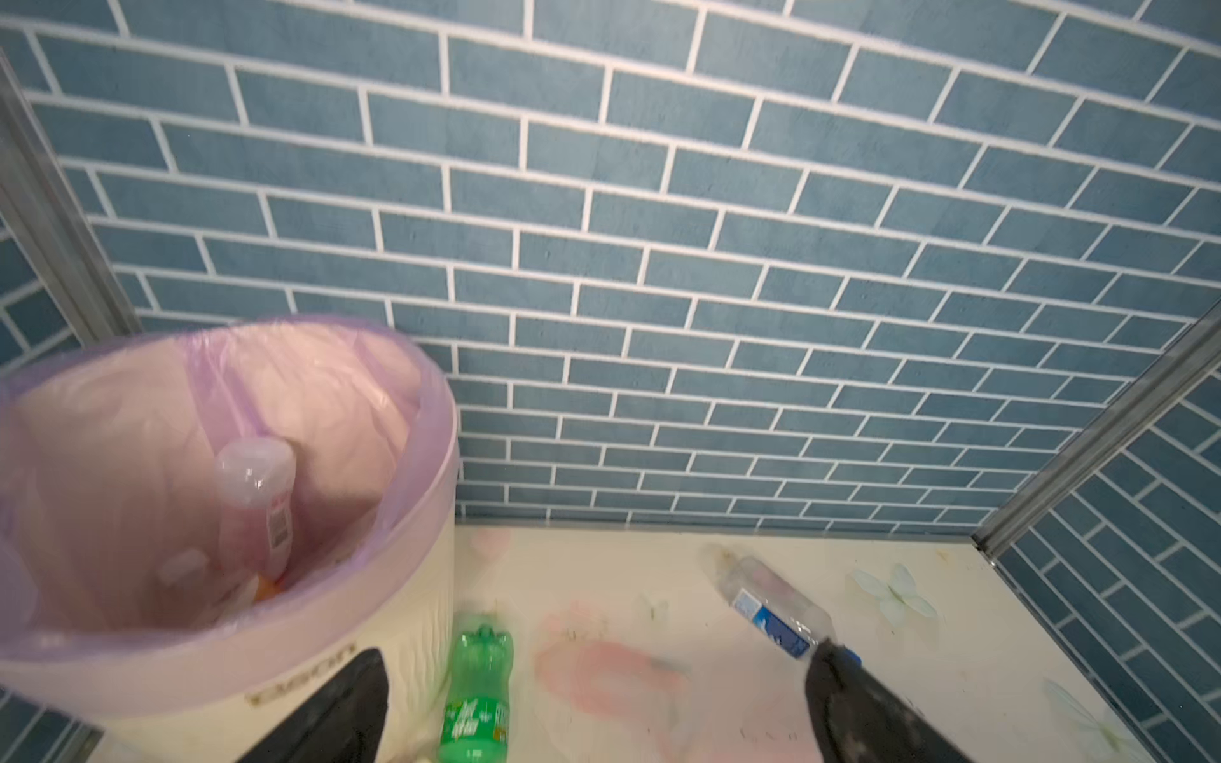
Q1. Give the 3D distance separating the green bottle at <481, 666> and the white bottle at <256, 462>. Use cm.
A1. 27.0cm

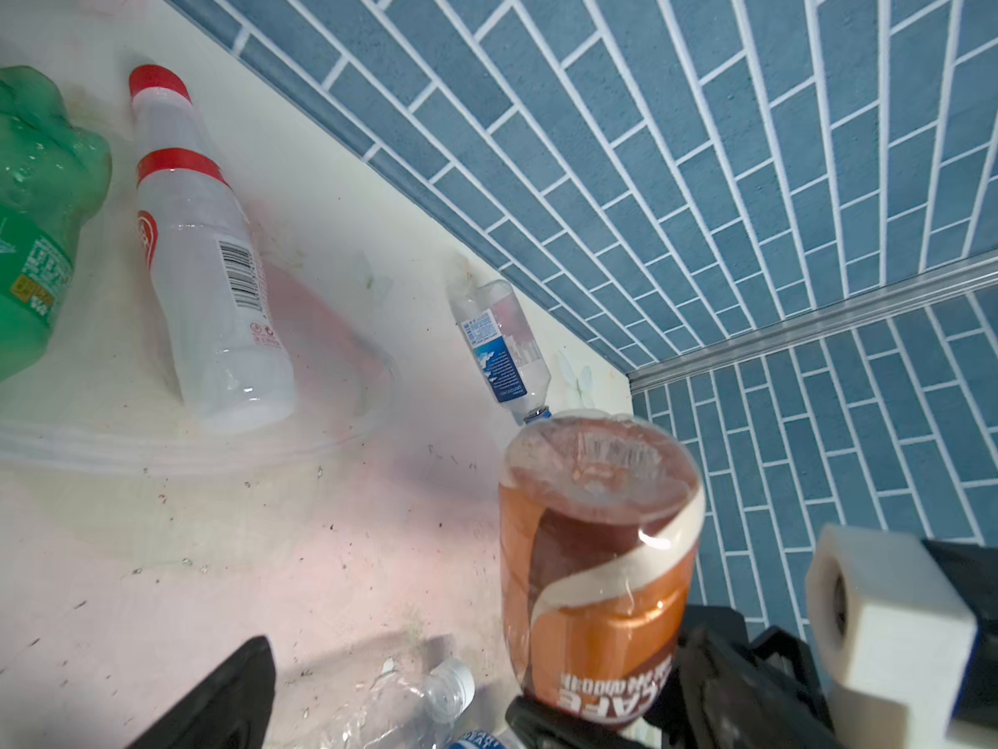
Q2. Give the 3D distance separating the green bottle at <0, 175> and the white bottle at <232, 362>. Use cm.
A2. 10.1cm

